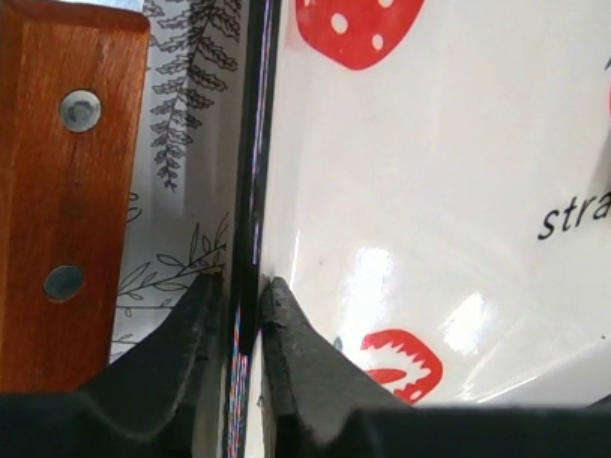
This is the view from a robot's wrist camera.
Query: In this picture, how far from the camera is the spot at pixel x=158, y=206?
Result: Around 13.1 cm.
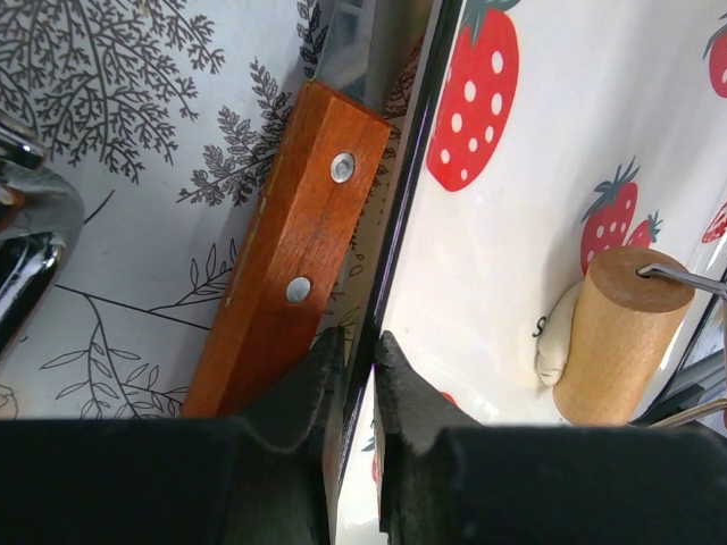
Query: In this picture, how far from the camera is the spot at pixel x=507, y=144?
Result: Around 16.7 cm.
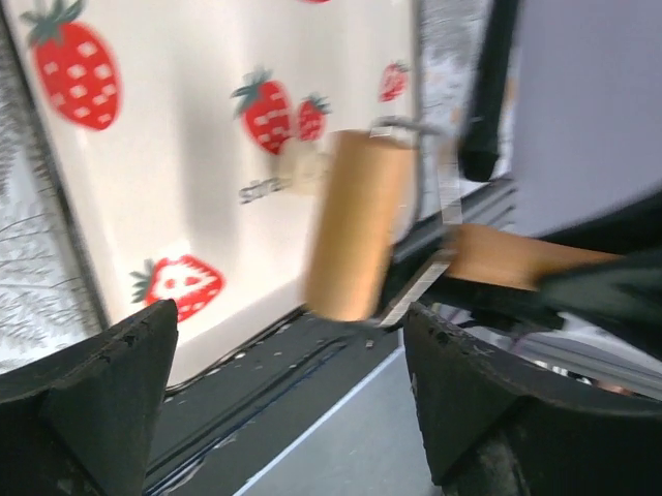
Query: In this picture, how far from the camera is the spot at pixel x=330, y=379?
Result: Around 43.7 cm.
